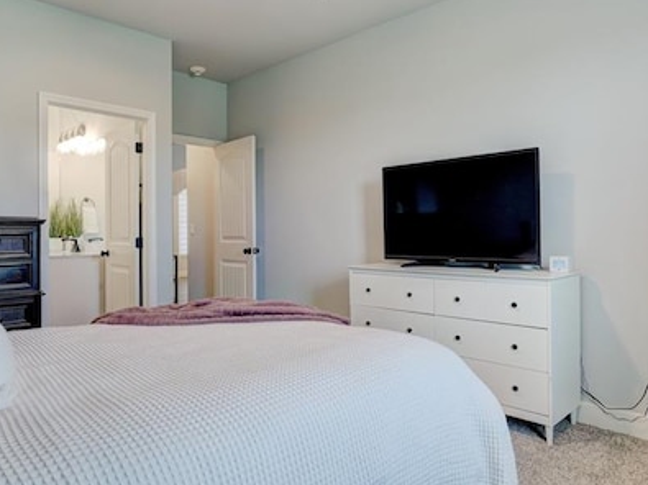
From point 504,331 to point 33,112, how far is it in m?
3.42

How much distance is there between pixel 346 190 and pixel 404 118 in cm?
77

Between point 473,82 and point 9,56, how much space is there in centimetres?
313

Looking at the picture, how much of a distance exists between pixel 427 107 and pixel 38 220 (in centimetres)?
265

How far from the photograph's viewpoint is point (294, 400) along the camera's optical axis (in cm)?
119

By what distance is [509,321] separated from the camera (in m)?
2.58

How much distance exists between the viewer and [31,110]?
351 centimetres

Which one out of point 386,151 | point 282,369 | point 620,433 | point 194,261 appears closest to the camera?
point 282,369

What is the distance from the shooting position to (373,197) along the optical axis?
3.87m

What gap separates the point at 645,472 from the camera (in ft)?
6.96

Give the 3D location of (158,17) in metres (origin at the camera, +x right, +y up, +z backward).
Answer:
(-1.23, 1.69, -3.72)

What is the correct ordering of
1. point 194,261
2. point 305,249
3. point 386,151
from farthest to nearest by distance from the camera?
point 194,261, point 305,249, point 386,151

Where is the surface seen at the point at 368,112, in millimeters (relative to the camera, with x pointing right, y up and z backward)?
(363, 1045, -3905)

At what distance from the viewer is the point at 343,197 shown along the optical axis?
4.10 meters

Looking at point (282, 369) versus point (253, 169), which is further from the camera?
point (253, 169)

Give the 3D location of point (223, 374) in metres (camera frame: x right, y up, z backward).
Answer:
(-0.26, -0.34, -1.30)

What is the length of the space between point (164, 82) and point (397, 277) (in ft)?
8.47

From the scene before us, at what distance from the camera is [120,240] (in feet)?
14.3

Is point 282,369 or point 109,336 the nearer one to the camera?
point 282,369

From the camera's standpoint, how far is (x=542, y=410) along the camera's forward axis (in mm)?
2481

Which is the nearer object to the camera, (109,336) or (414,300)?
(109,336)

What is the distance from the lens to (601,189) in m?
2.65

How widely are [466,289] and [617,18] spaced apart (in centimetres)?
169
